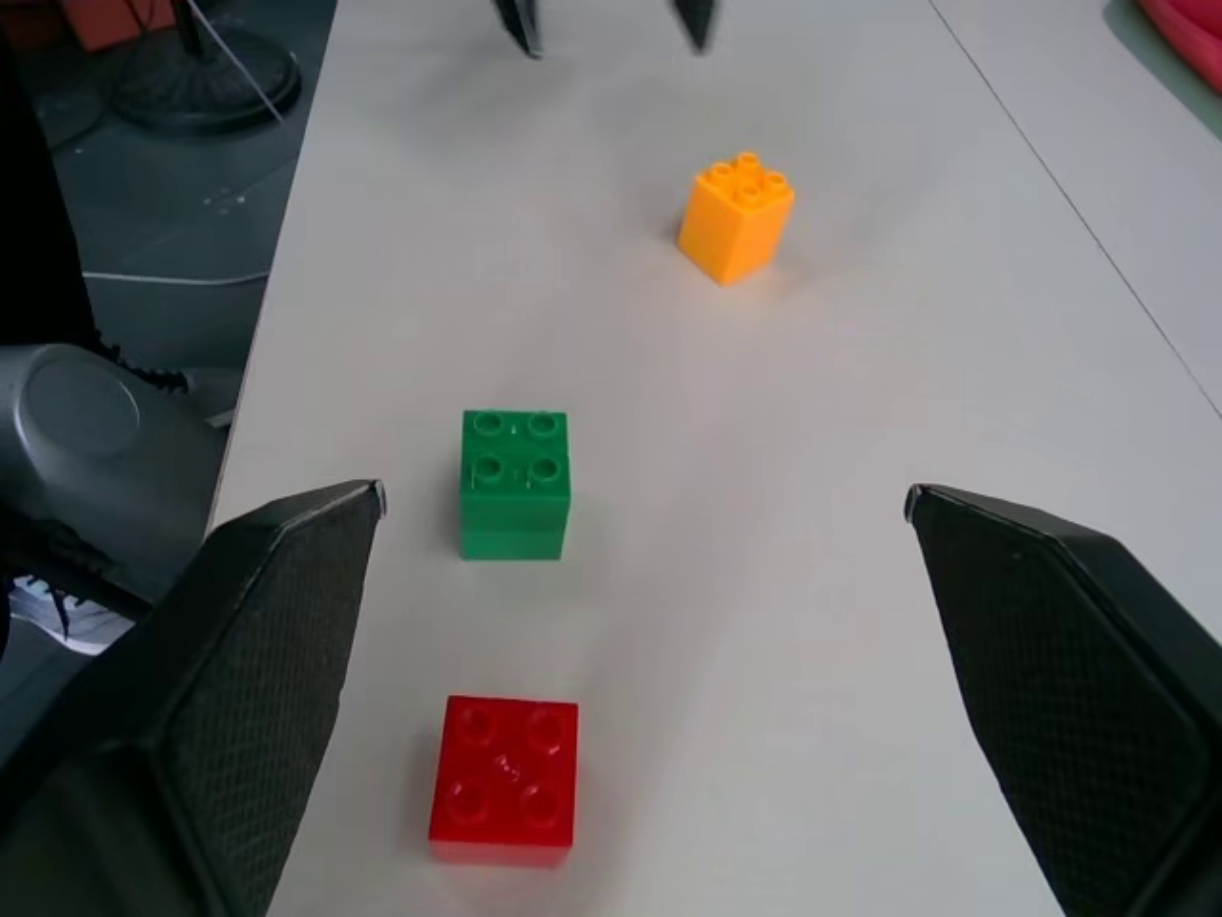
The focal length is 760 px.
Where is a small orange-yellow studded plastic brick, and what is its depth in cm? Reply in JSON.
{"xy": [739, 205], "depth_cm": 29.0}
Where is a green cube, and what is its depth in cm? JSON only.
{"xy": [516, 497], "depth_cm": 20.5}
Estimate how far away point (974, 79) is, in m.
0.460
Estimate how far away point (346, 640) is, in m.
0.089
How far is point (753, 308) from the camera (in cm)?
31.3
